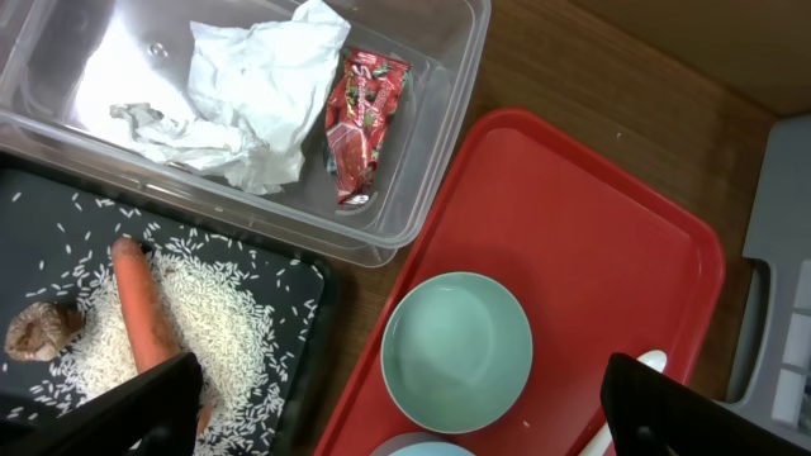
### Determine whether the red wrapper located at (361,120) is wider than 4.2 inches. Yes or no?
no

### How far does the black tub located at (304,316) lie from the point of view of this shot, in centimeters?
32.8

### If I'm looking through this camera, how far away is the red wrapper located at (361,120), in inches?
12.7

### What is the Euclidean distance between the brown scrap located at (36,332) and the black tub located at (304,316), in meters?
0.172

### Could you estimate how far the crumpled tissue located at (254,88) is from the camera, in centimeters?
30.1

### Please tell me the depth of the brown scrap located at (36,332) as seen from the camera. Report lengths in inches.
10.4

